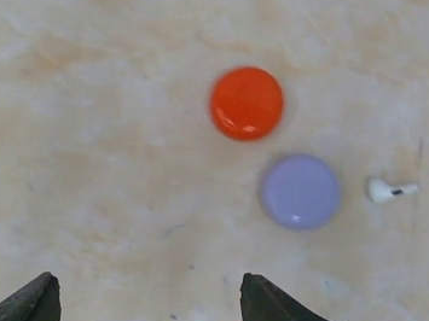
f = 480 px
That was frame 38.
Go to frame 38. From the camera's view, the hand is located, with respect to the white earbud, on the left.
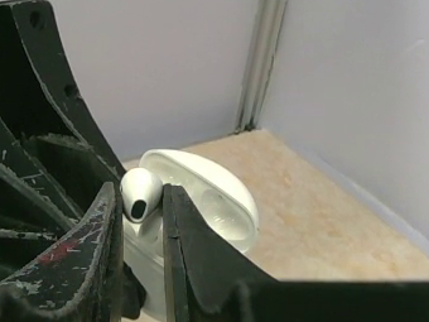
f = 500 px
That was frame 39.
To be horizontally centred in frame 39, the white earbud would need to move right.
